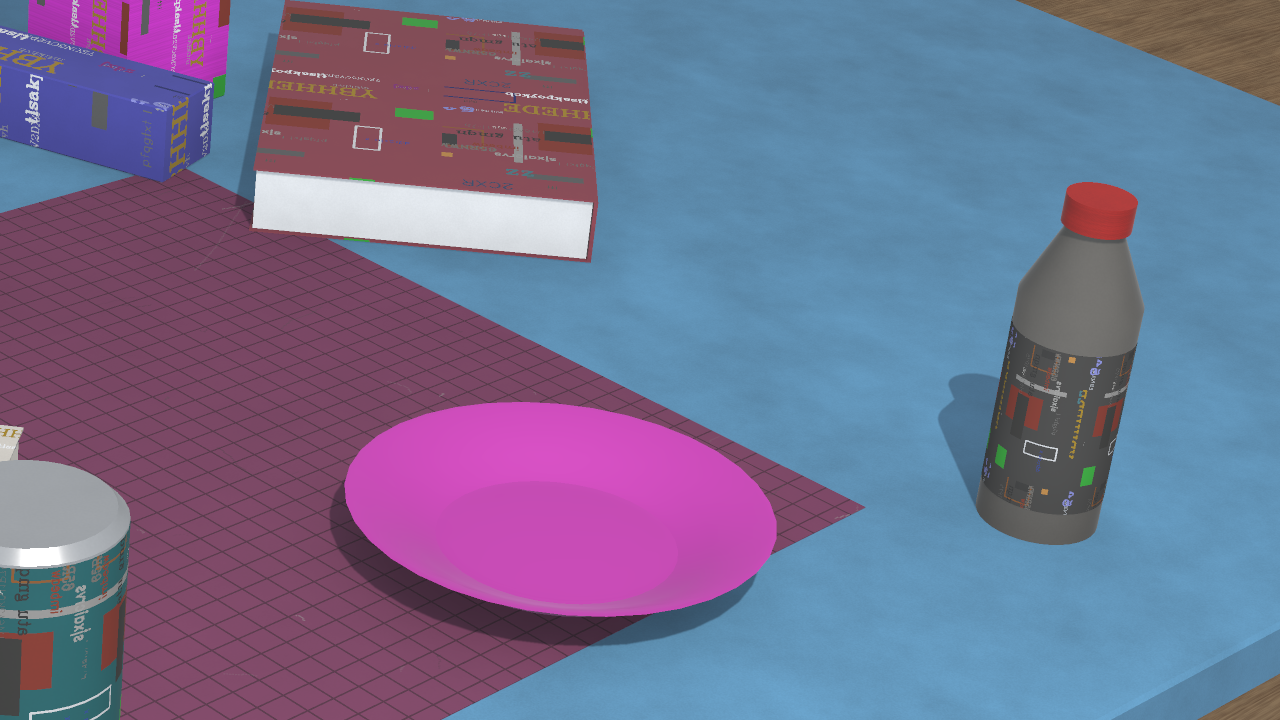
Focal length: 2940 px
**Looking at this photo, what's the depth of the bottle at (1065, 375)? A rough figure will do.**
4 feet

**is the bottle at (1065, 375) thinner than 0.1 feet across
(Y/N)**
N

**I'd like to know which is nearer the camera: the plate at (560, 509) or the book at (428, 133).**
the plate

